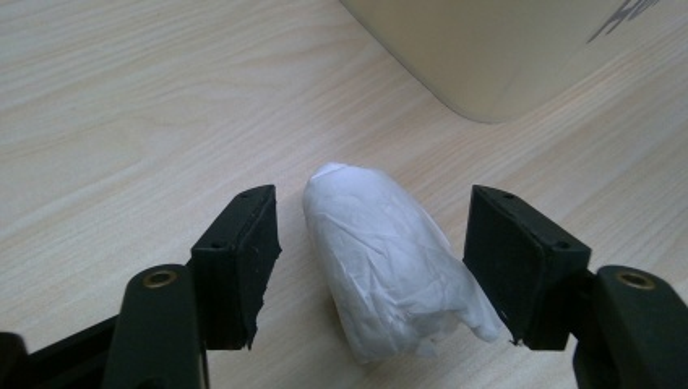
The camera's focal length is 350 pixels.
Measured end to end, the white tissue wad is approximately 2.3 inches.
